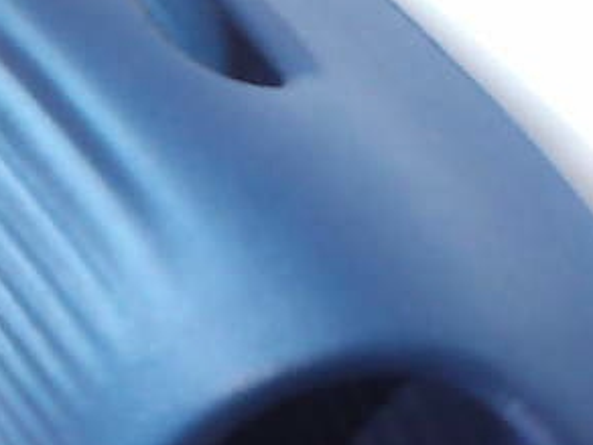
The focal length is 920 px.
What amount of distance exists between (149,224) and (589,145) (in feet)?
0.17

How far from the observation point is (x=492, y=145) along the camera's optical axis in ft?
0.39

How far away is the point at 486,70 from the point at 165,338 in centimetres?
5.7

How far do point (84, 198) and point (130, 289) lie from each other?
1.3cm

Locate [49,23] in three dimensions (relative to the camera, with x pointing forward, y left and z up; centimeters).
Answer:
(11.6, 3.1, 2.5)

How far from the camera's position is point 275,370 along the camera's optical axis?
0.09m

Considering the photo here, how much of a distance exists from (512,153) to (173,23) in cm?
5.0

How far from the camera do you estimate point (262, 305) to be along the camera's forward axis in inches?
3.75

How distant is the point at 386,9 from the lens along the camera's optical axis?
5.46 inches

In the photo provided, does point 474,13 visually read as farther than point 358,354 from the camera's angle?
Yes

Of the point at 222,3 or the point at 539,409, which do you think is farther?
the point at 222,3

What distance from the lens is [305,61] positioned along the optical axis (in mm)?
122

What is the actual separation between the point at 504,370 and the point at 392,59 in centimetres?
5.0

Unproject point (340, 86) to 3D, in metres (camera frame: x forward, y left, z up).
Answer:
(0.119, -0.005, 0.017)

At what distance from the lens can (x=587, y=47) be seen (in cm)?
11.2

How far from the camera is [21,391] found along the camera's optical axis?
0.375 ft

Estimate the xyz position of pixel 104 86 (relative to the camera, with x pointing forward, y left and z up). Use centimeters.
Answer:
(11.0, 2.3, 1.6)

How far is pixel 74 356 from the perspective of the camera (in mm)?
107

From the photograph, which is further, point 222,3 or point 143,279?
point 222,3

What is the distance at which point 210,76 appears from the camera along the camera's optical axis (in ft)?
0.38
